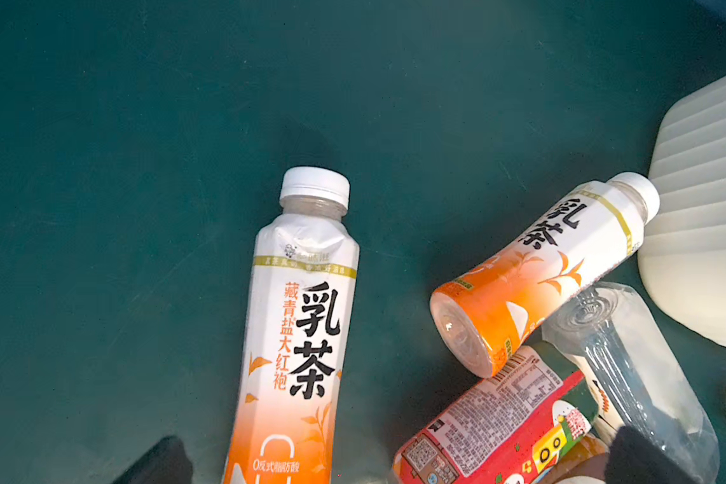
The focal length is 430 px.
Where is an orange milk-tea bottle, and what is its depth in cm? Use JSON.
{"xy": [294, 347], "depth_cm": 21.9}
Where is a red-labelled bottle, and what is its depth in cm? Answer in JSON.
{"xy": [498, 433], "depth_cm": 24.5}
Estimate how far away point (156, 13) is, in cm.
26.7
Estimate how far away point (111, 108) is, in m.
0.251
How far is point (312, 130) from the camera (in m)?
0.288
